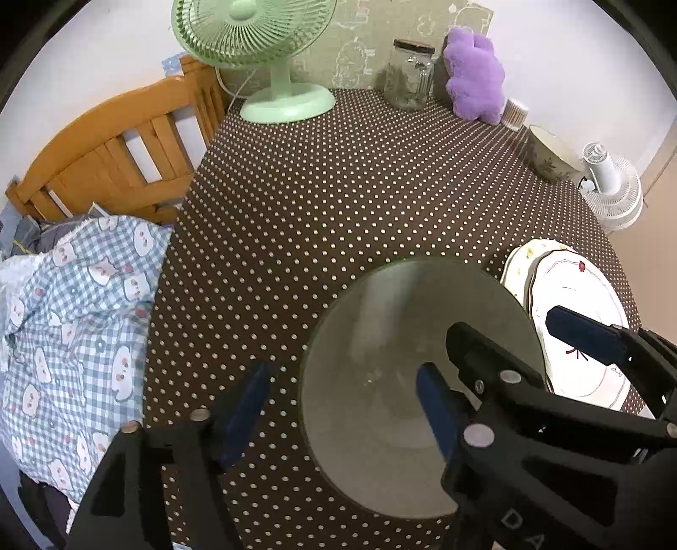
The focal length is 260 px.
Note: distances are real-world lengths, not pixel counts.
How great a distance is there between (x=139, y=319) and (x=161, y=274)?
0.253 meters

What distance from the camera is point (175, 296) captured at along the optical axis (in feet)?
0.687

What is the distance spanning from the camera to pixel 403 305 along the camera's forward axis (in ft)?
0.431

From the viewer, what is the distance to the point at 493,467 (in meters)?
0.037

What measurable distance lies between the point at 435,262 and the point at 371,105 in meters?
0.421

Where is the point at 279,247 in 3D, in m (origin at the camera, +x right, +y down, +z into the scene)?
(-0.058, -0.044, 0.236)

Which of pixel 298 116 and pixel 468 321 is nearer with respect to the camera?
pixel 468 321

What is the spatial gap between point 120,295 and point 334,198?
510mm

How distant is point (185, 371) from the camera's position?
0.181 m

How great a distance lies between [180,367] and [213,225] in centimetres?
14.8

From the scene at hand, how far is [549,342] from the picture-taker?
170mm

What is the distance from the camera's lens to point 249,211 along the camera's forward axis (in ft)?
0.836

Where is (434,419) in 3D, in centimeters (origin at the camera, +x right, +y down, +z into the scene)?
(3.0, 4.1, 7.4)

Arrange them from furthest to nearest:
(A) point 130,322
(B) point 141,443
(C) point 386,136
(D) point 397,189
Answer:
1. (A) point 130,322
2. (C) point 386,136
3. (D) point 397,189
4. (B) point 141,443

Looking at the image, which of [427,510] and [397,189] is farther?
[397,189]

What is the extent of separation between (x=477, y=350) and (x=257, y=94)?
0.517 m

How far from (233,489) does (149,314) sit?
1.317 ft

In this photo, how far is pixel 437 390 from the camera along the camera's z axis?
7.7 centimetres

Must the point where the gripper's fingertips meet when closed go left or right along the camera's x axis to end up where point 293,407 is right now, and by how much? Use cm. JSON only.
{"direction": "left", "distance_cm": 3.5}

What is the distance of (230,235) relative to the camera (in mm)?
240

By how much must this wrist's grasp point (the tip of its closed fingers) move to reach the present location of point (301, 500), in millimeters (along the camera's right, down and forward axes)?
(-29, 116, 14)

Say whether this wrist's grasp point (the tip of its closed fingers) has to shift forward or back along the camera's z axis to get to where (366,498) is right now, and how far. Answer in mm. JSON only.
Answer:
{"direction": "back", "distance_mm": 47}

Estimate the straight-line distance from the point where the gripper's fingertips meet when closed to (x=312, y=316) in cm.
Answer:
8.4

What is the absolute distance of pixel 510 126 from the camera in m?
0.407

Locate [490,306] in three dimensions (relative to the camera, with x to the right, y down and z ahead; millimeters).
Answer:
(79, 6, 122)

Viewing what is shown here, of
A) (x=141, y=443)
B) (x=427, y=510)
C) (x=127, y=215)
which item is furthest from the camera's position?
(x=127, y=215)

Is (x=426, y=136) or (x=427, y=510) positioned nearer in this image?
(x=427, y=510)
